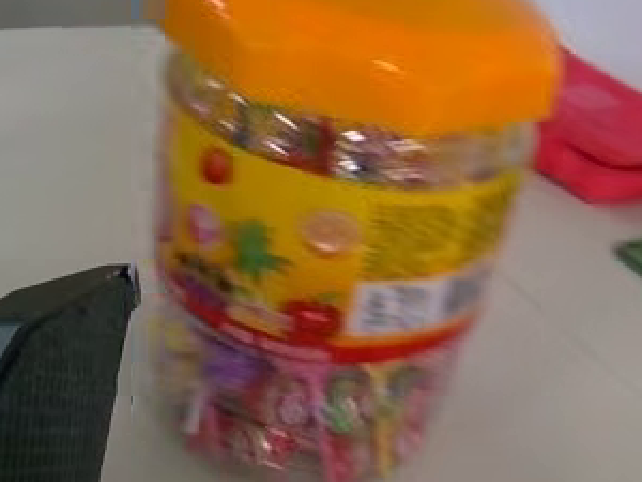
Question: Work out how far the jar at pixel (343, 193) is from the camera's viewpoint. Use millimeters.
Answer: 275mm

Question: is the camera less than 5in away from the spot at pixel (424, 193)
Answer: no

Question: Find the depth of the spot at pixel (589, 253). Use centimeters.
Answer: 54.3cm

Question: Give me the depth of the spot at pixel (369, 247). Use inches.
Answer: 11.3in

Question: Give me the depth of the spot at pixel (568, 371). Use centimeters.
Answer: 43.2cm

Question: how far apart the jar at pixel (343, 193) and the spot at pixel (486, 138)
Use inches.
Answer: 2.0in

